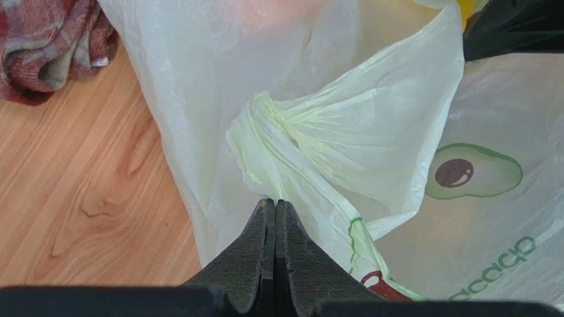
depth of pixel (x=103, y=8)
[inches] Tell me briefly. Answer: The camera is separated from pixel (x=103, y=8) by 11.2 in.
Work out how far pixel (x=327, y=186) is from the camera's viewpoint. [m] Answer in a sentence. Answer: From where the picture was taken, pixel (x=327, y=186) is about 0.158 m away.
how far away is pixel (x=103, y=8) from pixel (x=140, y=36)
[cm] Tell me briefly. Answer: The 3D distance between pixel (x=140, y=36) and pixel (x=103, y=8) comes to 3.7 cm.
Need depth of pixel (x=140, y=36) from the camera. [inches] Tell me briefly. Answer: The distance between the lens and pixel (x=140, y=36) is 10.8 in.
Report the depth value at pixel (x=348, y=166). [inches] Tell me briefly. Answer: Pixel (x=348, y=166) sits 7.8 in from the camera.
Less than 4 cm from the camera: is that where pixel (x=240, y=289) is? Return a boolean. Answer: False
